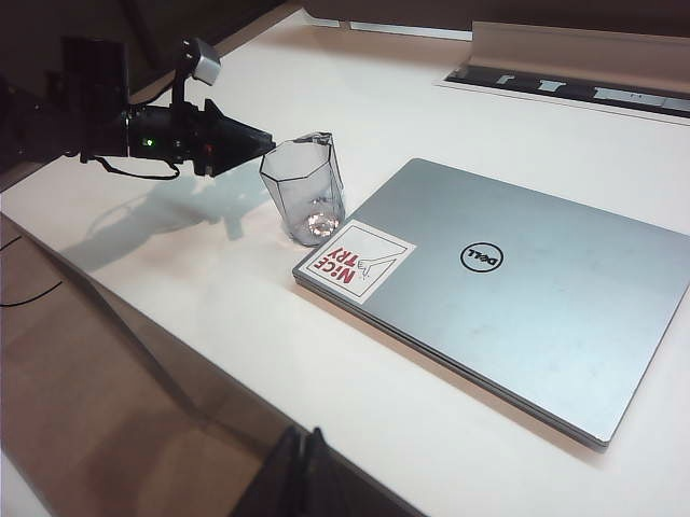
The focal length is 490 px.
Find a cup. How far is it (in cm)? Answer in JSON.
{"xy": [306, 195], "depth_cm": 51.9}
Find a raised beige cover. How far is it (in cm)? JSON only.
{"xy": [571, 72], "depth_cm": 72.8}
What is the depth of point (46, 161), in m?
0.468
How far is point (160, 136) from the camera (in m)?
0.518
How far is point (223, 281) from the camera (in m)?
0.556
